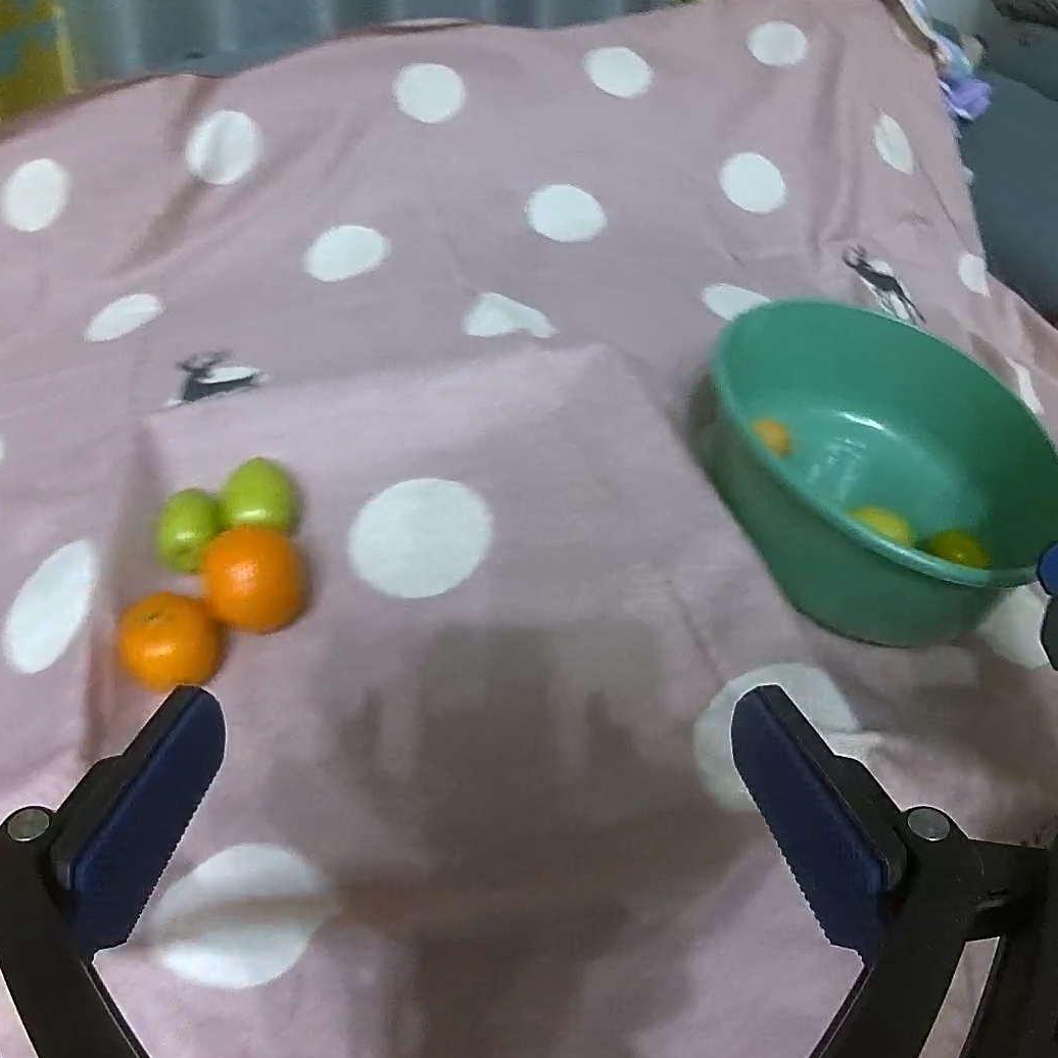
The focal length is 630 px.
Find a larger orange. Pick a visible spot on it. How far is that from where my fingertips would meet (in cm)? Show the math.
Where the fingertips would meet: at (479, 673), depth ≈ 13.1 cm
Larger orange: at (256, 588), depth ≈ 23.9 cm
Forward = object depth - fingertip depth = 23.9 - 13.1 = 10.8 cm
Right of the fingertips ≈ -8.9 cm
Down from the fingertips ≈ -0.3 cm
Straight-line distance = sqrt(forward^2 + right^2 + down^2) = sqrt(10.8^2 + (-8.9)^2 + (-0.3)^2) = 14.0 cm
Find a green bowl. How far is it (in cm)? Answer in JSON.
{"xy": [897, 423], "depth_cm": 32.7}
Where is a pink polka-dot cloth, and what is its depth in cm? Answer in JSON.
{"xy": [421, 187], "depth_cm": 51.2}
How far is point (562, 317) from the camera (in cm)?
42.9
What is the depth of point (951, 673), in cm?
22.9
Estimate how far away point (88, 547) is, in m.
0.26
